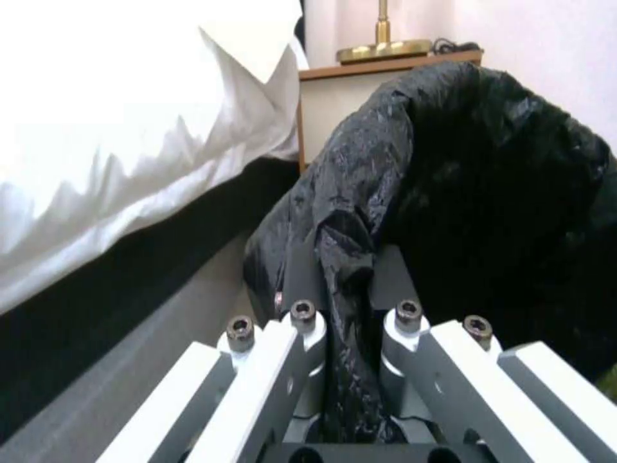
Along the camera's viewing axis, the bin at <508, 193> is 18.3 cm out.
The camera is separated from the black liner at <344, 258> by 10.5 cm.
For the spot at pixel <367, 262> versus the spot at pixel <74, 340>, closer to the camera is the spot at pixel <367, 262>.
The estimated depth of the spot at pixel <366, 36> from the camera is 95.2 cm.
